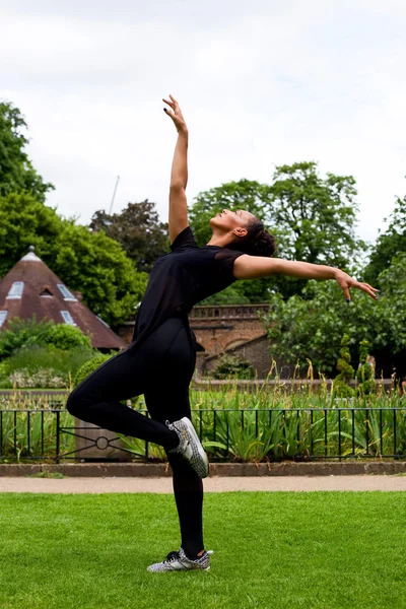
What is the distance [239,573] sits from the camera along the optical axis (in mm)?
5168

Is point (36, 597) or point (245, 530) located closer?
point (36, 597)

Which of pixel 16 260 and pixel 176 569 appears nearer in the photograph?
pixel 176 569

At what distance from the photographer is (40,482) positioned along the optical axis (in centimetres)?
988

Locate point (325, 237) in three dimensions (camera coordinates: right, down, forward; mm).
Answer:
(6982, -3853, 55938)

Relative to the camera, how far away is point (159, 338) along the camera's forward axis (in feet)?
16.1

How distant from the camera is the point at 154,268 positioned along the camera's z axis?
5.16m

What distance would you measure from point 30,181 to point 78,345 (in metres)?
20.1

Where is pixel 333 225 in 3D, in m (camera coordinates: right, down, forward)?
(7.63, -4.60, 57.31)

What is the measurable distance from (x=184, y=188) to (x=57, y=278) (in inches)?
1323

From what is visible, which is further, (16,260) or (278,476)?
(16,260)

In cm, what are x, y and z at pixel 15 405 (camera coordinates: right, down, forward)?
(-232, 125, 1215)

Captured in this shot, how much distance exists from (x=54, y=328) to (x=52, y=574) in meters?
26.9

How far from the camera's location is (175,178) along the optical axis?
538 centimetres

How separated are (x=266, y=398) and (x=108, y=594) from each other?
7.35m

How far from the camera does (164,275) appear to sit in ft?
16.5

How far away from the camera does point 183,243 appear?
17.7 feet

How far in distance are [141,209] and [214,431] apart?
49053 millimetres

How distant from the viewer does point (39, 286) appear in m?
37.1

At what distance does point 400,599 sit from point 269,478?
554 cm

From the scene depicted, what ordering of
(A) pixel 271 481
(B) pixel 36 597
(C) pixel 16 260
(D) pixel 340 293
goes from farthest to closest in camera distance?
(C) pixel 16 260
(D) pixel 340 293
(A) pixel 271 481
(B) pixel 36 597

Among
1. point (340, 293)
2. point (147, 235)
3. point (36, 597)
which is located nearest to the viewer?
point (36, 597)

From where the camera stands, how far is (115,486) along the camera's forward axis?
9.54 metres
